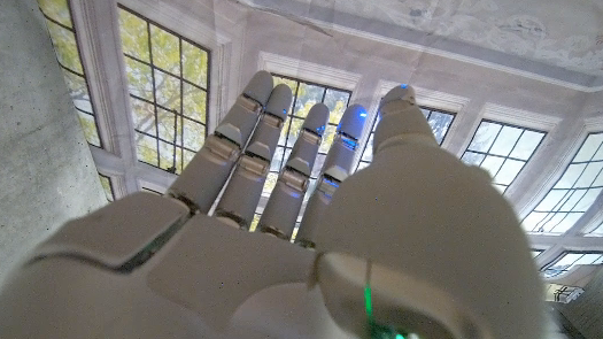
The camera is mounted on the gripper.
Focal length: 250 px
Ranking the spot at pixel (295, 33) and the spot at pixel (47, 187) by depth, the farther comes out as the spot at pixel (47, 187).
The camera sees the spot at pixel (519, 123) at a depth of 0.592m.
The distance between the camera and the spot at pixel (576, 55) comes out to 0.552m.
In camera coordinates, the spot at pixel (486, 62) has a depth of 0.524m.
